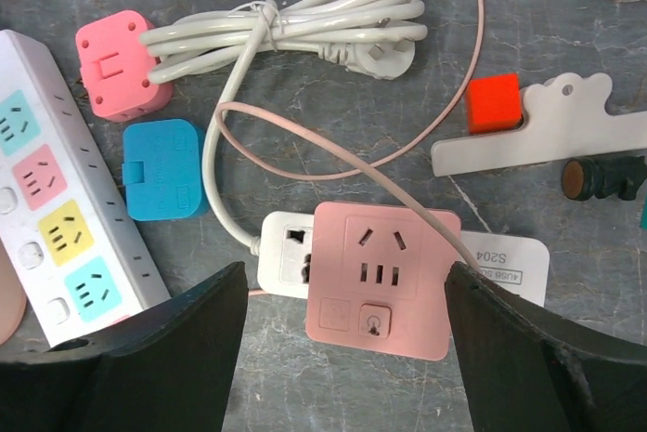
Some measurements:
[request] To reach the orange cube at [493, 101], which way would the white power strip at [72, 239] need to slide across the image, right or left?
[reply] Right
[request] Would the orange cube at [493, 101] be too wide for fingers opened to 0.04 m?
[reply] No
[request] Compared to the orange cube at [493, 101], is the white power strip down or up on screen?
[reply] Down
